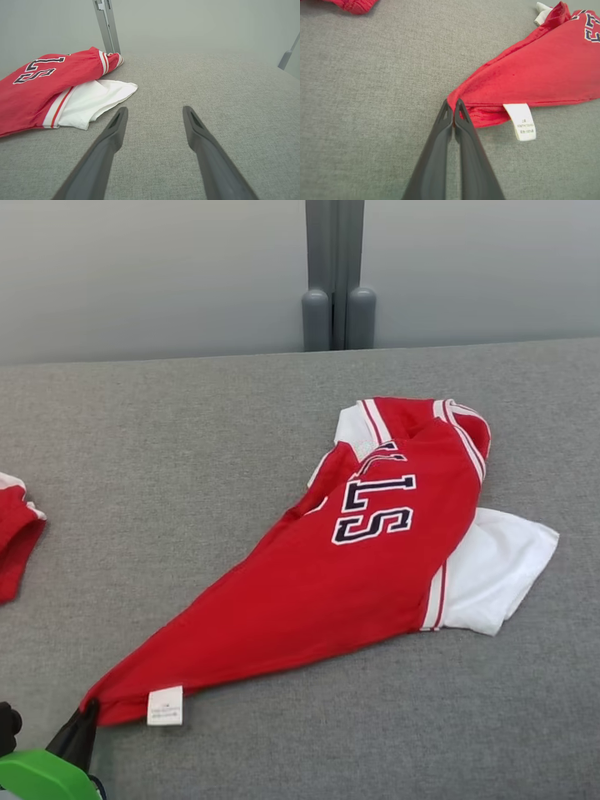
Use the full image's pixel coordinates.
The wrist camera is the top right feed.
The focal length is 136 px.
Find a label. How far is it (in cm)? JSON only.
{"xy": [522, 122], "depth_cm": 11.0}
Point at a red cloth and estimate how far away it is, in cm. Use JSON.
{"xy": [549, 72], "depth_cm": 15.2}
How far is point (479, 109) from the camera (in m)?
0.122
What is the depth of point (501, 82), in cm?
13.6
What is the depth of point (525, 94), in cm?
13.8
